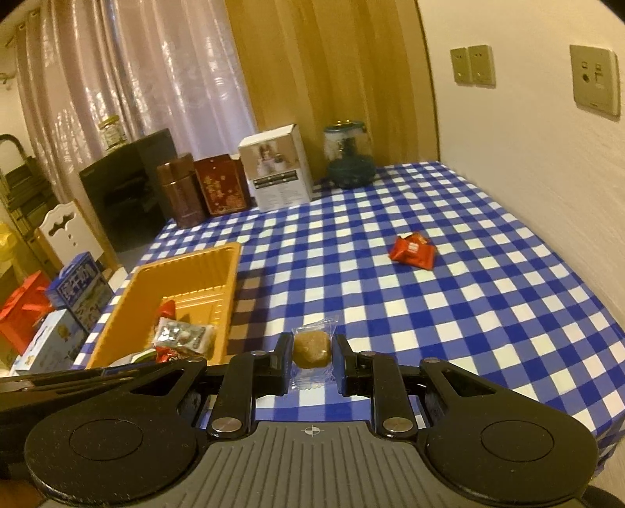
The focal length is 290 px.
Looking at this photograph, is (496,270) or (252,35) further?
(252,35)

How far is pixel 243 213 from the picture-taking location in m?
0.752

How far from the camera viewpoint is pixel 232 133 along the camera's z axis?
1.502m

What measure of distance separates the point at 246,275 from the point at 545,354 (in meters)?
0.476

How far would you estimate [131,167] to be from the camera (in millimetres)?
819

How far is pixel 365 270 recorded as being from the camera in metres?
0.447

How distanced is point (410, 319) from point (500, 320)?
0.387ft

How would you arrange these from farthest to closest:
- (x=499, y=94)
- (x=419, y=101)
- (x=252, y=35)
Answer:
1. (x=419, y=101)
2. (x=252, y=35)
3. (x=499, y=94)

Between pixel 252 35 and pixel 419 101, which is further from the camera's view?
pixel 419 101

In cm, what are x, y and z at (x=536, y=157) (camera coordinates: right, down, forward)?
(38.0, -19.1, 35.5)

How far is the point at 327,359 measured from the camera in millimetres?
126

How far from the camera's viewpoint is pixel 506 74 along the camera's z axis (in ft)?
1.130

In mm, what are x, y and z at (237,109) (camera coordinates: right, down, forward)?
(-407, -889, 1404)

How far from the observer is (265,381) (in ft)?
0.291

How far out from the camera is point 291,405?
285 mm

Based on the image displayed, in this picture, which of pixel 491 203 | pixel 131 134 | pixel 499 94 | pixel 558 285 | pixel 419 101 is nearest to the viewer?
pixel 558 285

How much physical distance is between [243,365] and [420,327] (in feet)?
0.956

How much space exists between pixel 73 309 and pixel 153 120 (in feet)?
4.051

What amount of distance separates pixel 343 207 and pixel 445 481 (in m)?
0.633

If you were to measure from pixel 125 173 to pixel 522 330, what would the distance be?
1.133 metres

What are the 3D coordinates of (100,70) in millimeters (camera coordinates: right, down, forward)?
(-1298, -1234, 1110)

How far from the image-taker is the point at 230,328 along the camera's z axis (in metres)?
0.408

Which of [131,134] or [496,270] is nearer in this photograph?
[496,270]
